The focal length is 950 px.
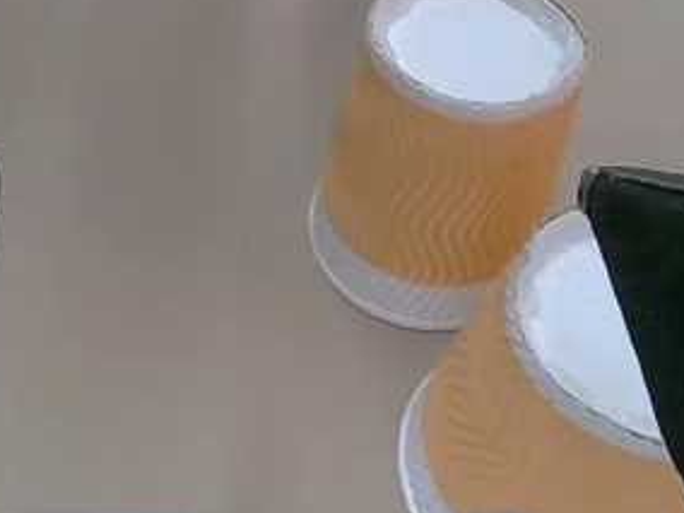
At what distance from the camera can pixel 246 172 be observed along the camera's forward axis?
0.305 meters

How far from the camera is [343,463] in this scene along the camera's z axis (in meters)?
0.254

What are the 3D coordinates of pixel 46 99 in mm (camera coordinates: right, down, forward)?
(-101, -54, 315)

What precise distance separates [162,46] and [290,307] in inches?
4.60

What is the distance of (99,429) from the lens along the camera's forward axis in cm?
25.2

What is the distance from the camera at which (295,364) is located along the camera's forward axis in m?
0.268

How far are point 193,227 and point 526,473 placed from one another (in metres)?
0.128

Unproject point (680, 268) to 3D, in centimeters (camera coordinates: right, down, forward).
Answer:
(3.0, 0.1, 8.9)

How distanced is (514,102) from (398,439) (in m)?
0.092

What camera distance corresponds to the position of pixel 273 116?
12.62 inches

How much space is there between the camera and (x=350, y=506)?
0.248 m

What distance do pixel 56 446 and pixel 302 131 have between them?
130 millimetres

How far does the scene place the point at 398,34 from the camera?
23.7cm

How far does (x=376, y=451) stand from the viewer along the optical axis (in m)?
0.256

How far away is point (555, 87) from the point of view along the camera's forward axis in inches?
9.44

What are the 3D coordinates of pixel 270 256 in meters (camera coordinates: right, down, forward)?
(-0.022, 0.000, 0.288)

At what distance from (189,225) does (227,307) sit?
32 mm

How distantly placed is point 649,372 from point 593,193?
0.019 m
